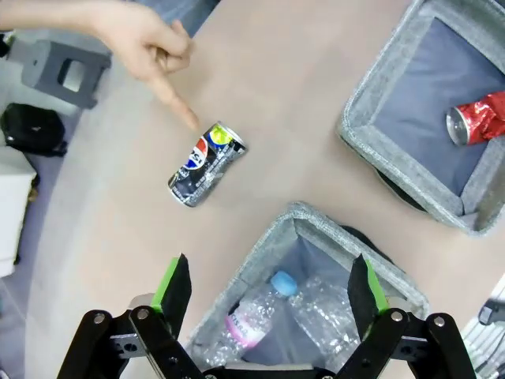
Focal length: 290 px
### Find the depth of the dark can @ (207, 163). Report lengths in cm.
36.3 cm

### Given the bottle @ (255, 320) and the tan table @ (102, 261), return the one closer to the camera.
the bottle

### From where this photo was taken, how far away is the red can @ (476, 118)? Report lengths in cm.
29.5 cm

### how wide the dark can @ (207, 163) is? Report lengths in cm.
5.2 cm

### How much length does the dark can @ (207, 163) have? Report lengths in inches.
4.6 in

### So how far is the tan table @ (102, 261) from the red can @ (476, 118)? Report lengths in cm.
62.4 cm

